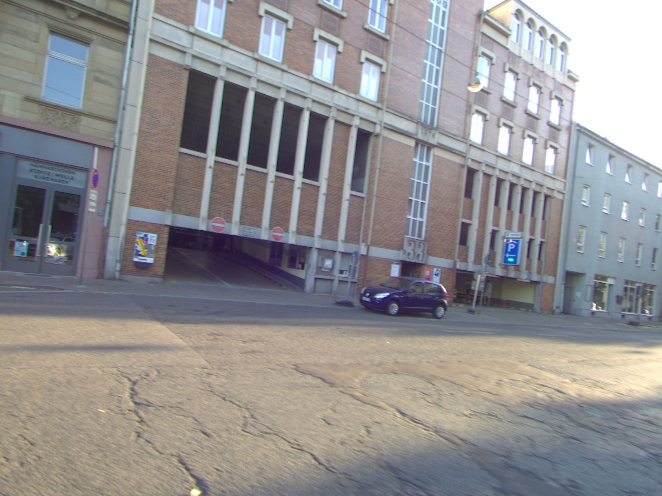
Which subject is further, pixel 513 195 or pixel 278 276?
pixel 513 195

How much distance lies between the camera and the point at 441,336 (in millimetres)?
10683

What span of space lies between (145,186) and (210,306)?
6031 mm

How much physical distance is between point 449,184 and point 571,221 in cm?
1273

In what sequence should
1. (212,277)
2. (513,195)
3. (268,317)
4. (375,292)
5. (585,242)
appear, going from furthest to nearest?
(585,242) > (513,195) > (212,277) > (375,292) > (268,317)

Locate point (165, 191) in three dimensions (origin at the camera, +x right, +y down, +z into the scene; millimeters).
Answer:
(-6161, -2033, 15202)

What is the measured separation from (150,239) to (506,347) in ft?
39.8

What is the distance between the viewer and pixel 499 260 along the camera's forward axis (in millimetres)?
25736

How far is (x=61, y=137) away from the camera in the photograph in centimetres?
1331

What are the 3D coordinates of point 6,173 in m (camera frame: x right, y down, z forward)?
(-10.09, -2.23, 12.67)

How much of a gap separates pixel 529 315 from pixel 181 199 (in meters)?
21.8

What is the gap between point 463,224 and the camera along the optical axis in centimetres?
2566

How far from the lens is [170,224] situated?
15.1 m

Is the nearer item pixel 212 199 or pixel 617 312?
pixel 212 199

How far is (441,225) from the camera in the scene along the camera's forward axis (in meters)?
23.0

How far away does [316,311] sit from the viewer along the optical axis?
13328mm

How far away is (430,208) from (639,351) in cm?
1154

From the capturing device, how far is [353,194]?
19.9 meters

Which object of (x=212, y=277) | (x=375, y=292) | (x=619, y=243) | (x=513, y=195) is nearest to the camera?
(x=375, y=292)

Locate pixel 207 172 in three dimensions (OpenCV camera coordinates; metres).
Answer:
(-4.80, -2.83, 15.94)

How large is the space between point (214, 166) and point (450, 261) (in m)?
14.1

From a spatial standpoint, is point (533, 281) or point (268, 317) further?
point (533, 281)

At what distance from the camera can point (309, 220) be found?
1872 cm
